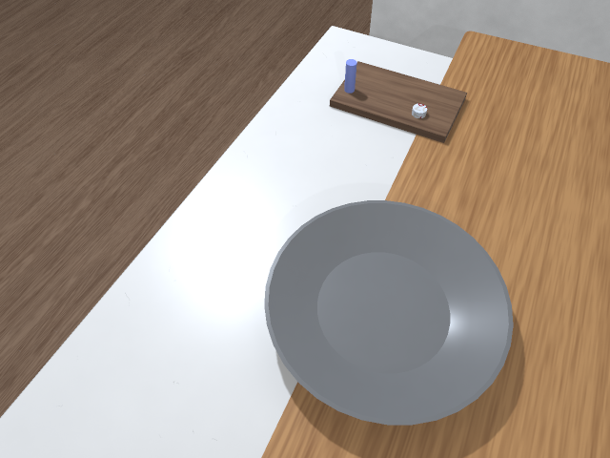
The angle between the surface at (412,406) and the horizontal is 33°.
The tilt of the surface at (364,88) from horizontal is 0°.
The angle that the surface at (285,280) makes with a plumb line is 57°.
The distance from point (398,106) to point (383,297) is 22 cm.
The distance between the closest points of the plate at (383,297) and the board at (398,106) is 11 cm.
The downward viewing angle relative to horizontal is 55°.
